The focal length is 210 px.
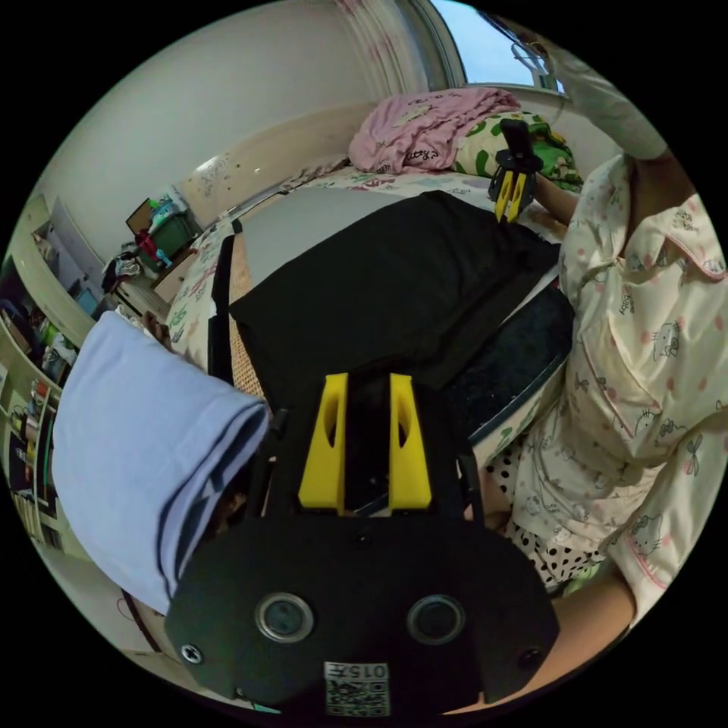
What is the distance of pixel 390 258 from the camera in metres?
0.292

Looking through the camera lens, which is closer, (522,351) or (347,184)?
(522,351)

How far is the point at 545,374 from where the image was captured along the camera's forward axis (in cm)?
18.3

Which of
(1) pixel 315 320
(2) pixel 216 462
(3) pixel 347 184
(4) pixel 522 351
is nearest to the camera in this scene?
(2) pixel 216 462

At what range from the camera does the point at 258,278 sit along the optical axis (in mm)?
389

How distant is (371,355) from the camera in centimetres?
21.6

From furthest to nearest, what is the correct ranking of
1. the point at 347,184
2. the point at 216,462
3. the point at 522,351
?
1. the point at 347,184
2. the point at 522,351
3. the point at 216,462

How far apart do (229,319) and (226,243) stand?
0.625 meters

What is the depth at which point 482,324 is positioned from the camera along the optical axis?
0.213 metres

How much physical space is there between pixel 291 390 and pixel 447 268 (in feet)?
0.817

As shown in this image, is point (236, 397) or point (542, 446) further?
point (542, 446)

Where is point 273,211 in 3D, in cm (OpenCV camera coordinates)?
(-44.8, -76.9, 79.5)

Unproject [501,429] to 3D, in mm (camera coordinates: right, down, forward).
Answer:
(137, 59, 187)

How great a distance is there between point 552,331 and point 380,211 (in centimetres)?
40.6

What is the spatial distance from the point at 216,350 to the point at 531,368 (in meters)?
0.446

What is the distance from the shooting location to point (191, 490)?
9.7 cm

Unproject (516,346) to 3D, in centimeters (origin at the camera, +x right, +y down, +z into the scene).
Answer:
(16.5, -2.7, 20.0)

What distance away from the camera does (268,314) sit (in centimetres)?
30.0

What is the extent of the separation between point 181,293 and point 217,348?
26.37 inches

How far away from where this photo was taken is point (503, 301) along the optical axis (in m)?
0.220

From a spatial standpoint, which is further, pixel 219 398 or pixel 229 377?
pixel 229 377

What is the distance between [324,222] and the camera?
1.536 feet

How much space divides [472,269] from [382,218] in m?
0.239
